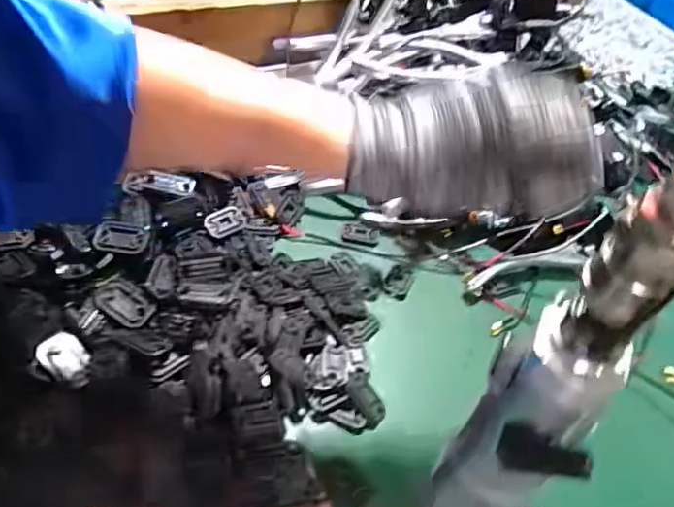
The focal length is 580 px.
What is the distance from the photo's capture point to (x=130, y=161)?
0.323m

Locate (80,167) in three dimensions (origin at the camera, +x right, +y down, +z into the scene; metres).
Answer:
(-0.144, -0.048, 0.321)

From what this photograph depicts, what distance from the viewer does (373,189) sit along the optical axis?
0.324 meters

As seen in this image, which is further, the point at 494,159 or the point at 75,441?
the point at 75,441

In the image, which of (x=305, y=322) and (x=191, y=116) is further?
(x=305, y=322)

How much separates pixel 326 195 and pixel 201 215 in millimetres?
138

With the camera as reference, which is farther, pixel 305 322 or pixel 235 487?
pixel 305 322

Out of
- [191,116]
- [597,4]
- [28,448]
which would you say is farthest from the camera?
[597,4]

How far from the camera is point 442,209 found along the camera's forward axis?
1.098 ft

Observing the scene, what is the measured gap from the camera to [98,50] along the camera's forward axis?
0.884ft

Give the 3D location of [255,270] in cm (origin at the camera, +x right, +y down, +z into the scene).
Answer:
(-6.8, 1.4, 48.3)

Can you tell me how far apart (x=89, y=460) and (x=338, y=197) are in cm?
33.4

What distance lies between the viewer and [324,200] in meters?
0.583

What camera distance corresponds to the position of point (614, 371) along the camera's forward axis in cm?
18.0

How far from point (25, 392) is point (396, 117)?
30.7cm

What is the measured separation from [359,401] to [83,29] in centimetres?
30.0

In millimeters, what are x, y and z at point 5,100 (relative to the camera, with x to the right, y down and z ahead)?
(-163, -75, 280)

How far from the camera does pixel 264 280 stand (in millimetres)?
476

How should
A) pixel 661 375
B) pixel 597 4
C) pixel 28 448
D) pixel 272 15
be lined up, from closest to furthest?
pixel 28 448, pixel 661 375, pixel 272 15, pixel 597 4

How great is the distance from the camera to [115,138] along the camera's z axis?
30.2 centimetres

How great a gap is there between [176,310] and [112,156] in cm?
15.0

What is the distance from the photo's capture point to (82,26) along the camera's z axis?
0.893ft

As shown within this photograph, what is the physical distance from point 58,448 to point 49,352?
2.62 inches
